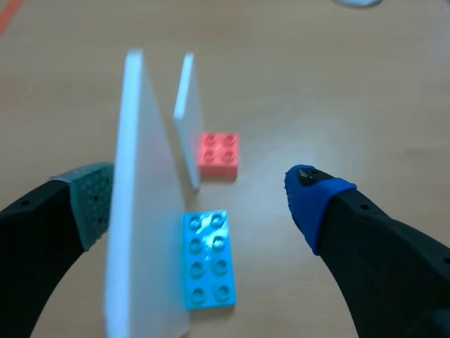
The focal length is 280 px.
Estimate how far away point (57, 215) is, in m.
0.091
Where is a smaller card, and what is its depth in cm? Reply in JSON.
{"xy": [186, 116], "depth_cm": 17.0}
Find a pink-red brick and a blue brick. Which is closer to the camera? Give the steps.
Pink-red brick: pixel (219, 154), depth ≈ 23.5 cm
Blue brick: pixel (209, 260), depth ≈ 18.7 cm
Comparison: 18.7 < 23.5
Closer: blue brick
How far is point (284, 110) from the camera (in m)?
0.291
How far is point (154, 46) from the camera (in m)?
0.340
